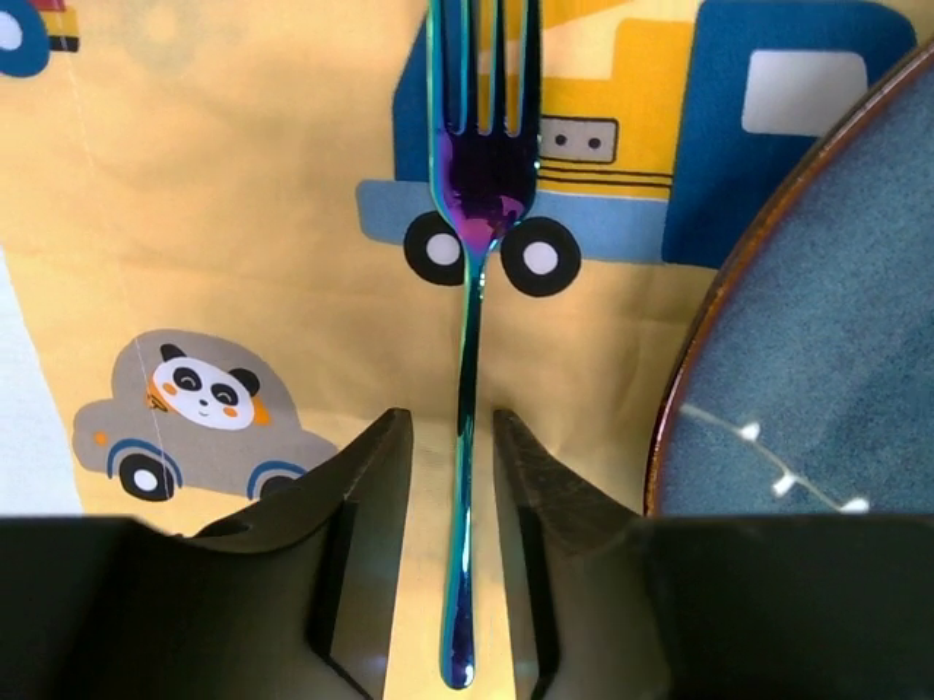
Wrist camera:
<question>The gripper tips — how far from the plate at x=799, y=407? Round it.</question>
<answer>Approximately 3 in.</answer>
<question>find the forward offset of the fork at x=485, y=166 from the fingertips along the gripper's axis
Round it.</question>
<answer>Approximately 1 in.</answer>
